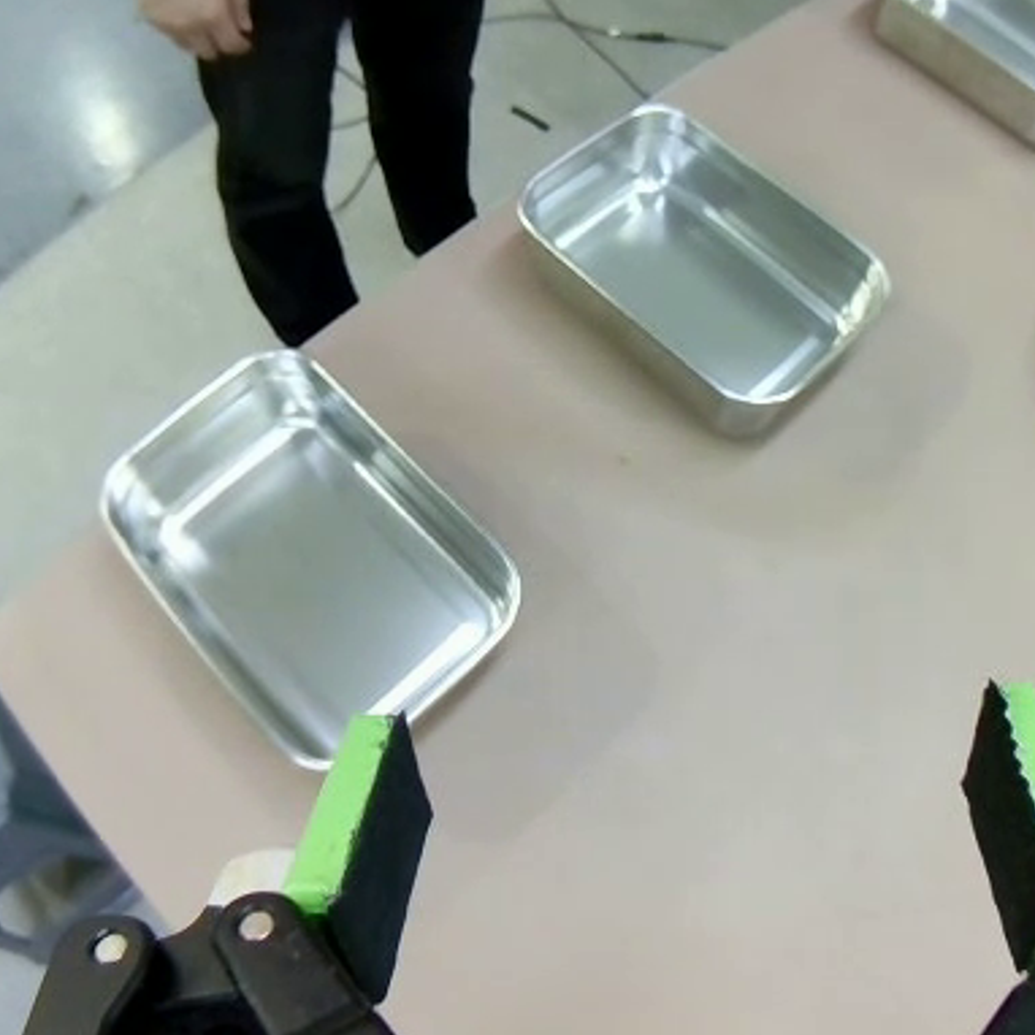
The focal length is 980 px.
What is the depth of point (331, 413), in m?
0.46
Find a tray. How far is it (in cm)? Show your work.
Pixel: (719, 280)
Endpoints: (574, 149), (825, 369)
Size in pixels = √((825 - 574)² + (369 - 149)²) = 334 px
Actual size ≈ 18.3 cm
Depth = focal length · actual size / size in pixels = 980 · 18.3 / 334 = 53.7 cm
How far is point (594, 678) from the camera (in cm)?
45.2
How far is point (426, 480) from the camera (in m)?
0.43
